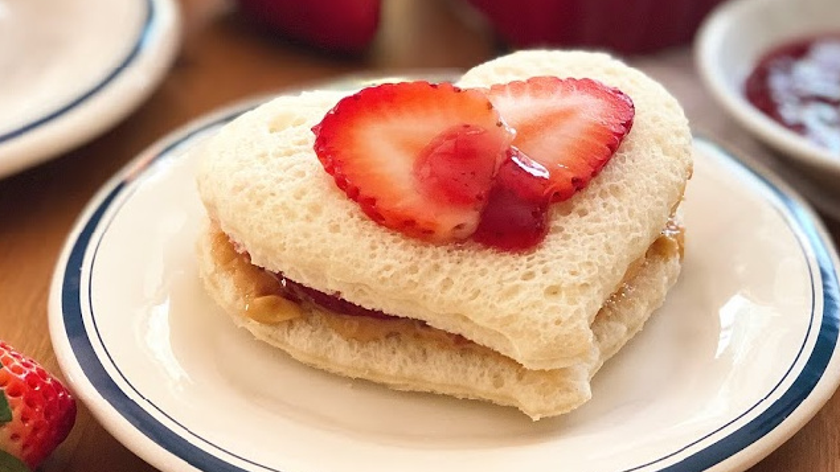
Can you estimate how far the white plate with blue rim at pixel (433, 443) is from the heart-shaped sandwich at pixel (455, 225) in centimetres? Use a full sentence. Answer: The Euclidean distance from the heart-shaped sandwich at pixel (455, 225) to the white plate with blue rim at pixel (433, 443) measures 4.2 cm.
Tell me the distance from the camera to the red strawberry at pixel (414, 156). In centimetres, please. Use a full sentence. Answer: The camera's distance to the red strawberry at pixel (414, 156) comes out to 42.3 cm.
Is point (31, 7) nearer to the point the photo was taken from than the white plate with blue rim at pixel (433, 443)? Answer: nope
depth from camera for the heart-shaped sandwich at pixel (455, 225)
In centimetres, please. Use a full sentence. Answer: The range from the camera to the heart-shaped sandwich at pixel (455, 225) is 41.6 cm.
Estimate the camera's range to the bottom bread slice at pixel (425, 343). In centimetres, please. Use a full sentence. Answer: The range from the camera to the bottom bread slice at pixel (425, 343) is 43.0 cm.
